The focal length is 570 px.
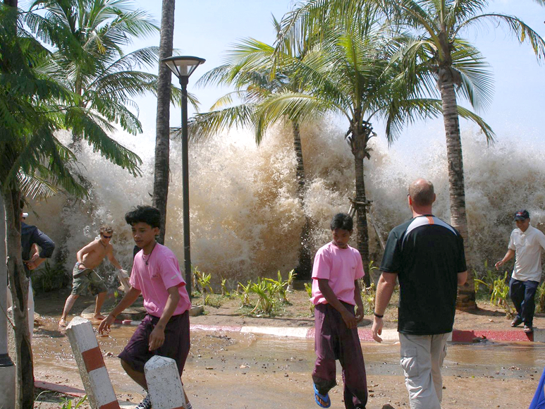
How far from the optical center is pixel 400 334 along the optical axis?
3968 mm

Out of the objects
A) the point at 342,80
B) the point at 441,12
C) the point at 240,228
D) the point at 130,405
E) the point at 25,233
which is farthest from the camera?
the point at 240,228

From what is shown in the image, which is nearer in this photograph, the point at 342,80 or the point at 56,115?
the point at 56,115

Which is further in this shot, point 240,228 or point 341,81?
point 240,228

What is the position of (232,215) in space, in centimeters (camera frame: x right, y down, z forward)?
(-117, 32, 1665)

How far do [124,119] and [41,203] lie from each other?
1305 centimetres

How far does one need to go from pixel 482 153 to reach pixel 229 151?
738 centimetres

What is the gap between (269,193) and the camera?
1709 cm

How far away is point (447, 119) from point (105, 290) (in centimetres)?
691

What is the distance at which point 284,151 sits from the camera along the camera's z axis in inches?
693

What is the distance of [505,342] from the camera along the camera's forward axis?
834cm

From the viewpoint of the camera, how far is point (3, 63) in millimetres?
4142

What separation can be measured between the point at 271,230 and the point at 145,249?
12.6 metres

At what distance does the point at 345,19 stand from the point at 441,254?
7.37 meters

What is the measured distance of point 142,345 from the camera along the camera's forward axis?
4233mm

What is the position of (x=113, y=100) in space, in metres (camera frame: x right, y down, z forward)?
(-1.36, -0.89, 4.91)

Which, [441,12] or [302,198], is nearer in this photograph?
[441,12]

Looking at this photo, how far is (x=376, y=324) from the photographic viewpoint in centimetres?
411

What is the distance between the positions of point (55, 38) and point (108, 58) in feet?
41.0

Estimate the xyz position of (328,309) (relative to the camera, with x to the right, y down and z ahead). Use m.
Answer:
(0.47, 0.87, 4.74)

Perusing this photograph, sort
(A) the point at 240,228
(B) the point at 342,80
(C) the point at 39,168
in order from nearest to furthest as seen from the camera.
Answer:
(C) the point at 39,168 → (B) the point at 342,80 → (A) the point at 240,228

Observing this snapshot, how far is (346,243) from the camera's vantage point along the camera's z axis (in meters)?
4.93

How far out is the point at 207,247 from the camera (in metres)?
16.1
